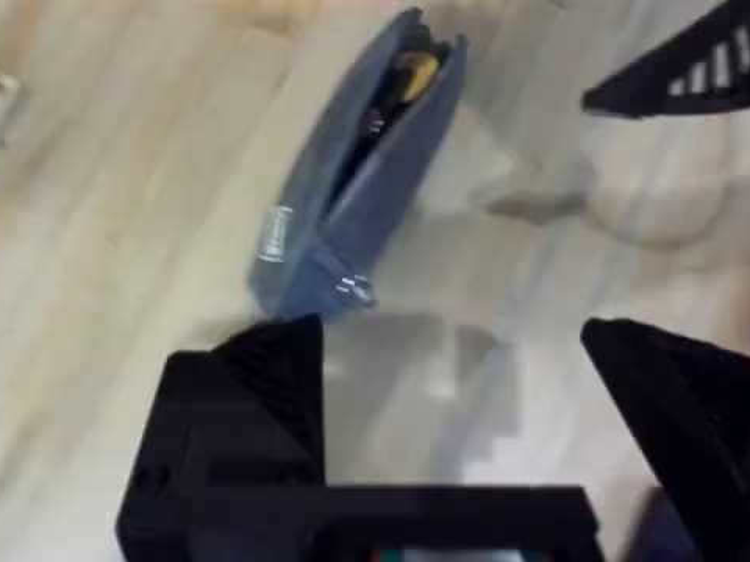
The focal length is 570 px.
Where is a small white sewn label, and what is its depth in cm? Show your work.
Pixel: (272, 248)
Edges: (271, 260), (281, 207)
Apparent size = sqrt((281 - 271)^2 + (260 - 207)^2) = 54 px
True size ≈ 3.6 cm
Distance from the camera = focal length * true size / apparent size = 570 * 3.6 / 54 = 38.0 cm
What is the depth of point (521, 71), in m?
0.447
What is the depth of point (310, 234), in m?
0.331
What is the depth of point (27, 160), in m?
0.437
